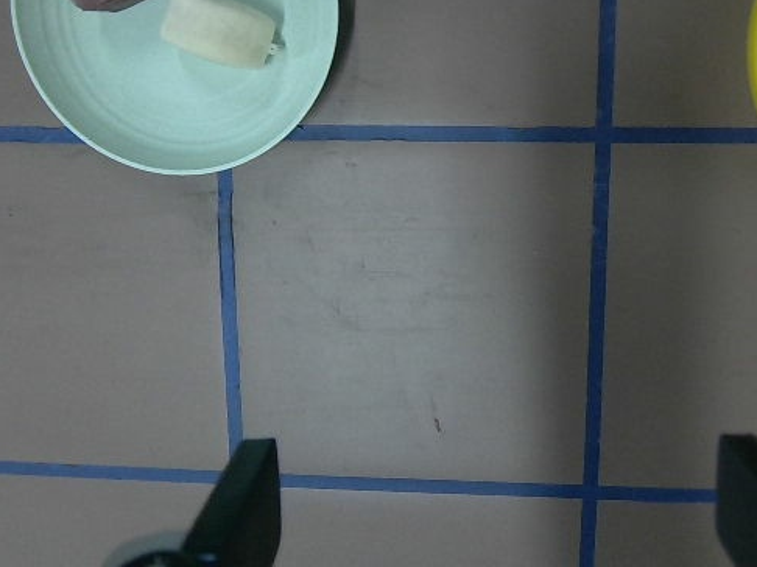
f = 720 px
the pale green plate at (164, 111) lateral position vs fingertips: 0.19 m to the left
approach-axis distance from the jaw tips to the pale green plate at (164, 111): 0.31 m
